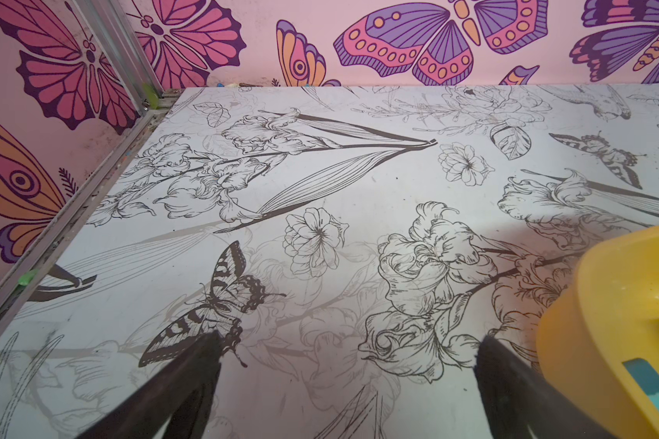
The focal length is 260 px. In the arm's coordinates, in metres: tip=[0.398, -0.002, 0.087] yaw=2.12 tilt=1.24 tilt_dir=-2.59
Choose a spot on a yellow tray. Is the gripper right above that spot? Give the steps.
Yellow tray: pixel (646, 304)
Spot straight below the gripper: (354, 397)
Gap right in the image ≈ 0.204 m
Gap up in the image ≈ 0.048 m
Image right, in the arm's axes = (cos(yaw), sin(yaw)) = (cos(2.12), sin(2.12)) = (-0.522, 0.853)
Image up, in the arm's axes = (-sin(yaw), cos(yaw)) = (-0.853, -0.522)
Move = gap right × image right + gap up × image up = 0.204 × (-0.522, 0.853) + 0.048 × (-0.853, -0.522) = (-0.147, 0.149) m
Target = tip + move = (0.398, -0.002) + (-0.147, 0.149) = (0.251, 0.147) m
Distance to move = √((-0.147)² + 0.149²) = 0.209 m
Lined up (within 0.02 m)? 0.209 ≥ 0.02, so no
